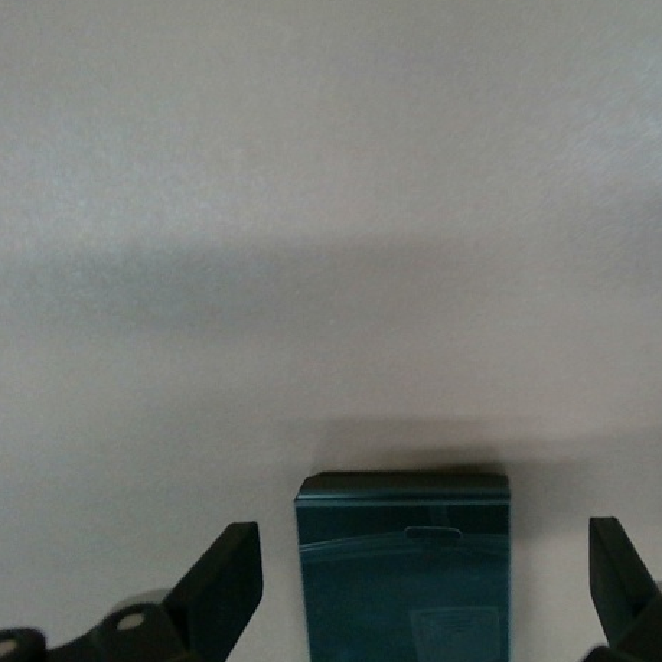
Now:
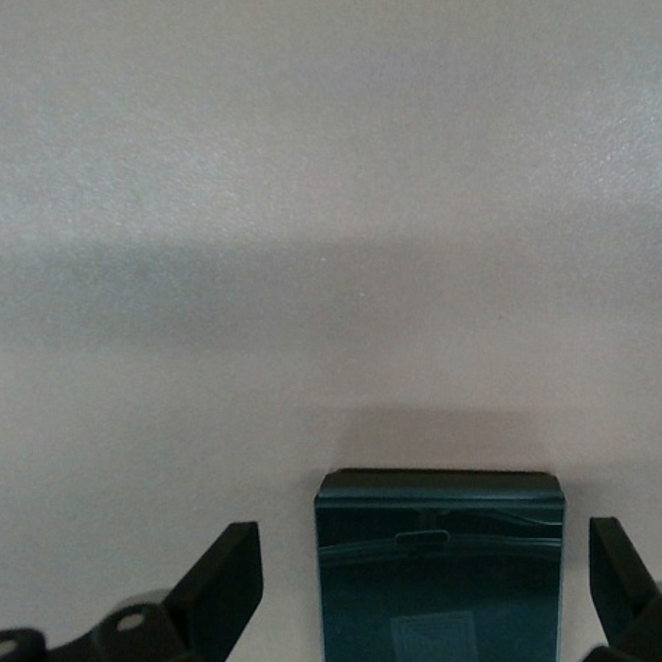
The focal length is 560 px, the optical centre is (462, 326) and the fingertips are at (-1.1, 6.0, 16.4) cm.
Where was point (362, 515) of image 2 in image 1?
[339, 514]
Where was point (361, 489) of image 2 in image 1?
[337, 490]
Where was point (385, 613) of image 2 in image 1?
[365, 610]
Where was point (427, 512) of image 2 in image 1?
[394, 511]
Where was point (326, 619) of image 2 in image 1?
[310, 616]
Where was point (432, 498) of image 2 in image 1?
[402, 498]
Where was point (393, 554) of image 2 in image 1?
[368, 551]
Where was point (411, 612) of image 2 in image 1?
[390, 609]
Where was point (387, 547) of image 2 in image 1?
[363, 544]
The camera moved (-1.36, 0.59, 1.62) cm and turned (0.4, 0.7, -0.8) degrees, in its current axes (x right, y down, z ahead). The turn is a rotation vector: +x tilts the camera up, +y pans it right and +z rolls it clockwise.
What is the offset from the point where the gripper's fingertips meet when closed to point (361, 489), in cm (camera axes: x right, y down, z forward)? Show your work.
Same point in image 1: (337, 490)
Lens distortion: small
With the camera's turn undone = (337, 490) rotated by (-0.4, -0.7, 0.8) degrees = (327, 493)
Shift in x = 327 - 361 = -34 px
Pixels from centre = 327 - 462 = -135 px
Depth = (focal length * move right - pixels from centre * move ahead) / shift = (560 * (-1.36) - (-135) * 1.62) / (-34) = (-761.6 - (-218.7)) / (-34) = -542.9 / (-34) = 16.0 cm
Right of the camera = (x - centre x) * depth / focal length = (361 - 462) * 16.0 / 560 = -2.9 cm
Down from the camera = (y - centre y) * depth / focal length = (489 - 326) * 16.0 / 560 = 4.7 cm
From the fingertips = (right, down, depth) - fingertips = (-2.9, 4.7, 16.0) - (-1.1, 6.0, 16.4) = (-1.8, -1.3, -0.4) cm
Is that point where the fingertips would close? maybe
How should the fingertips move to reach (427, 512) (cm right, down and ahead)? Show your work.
Same point in image 1: (394, 511)
Lens distortion: small
With the camera's turn undone = (394, 511) rotated by (-0.4, -0.7, 0.8) degrees = (384, 515)
Shift in x = 384 - 427 = -43 px
Pixels from centre = 384 - 462 = -78 px
Depth = (focal length * move right - pixels from centre * move ahead) / shift = (560 * (-1.36) - (-78) * 1.62) / (-43) = (-761.6 - (-126.36)) / (-43) = -635.24 / (-43) = 14.8 cm
Right of the camera = (x - centre x) * depth / focal length = (427 - 462) * 14.8 / 560 = -0.9 cm
Down from the camera = (y - centre y) * depth / focal length = (512 - 326) * 14.8 / 560 = 4.9 cm
From the fingertips = (right, down, depth) - fingertips = (-0.9, 4.9, 14.8) - (-1.1, 6.0, 16.4) = (0.2, -1.1, -1.6) cm
Is that point where the fingertips would close? maybe
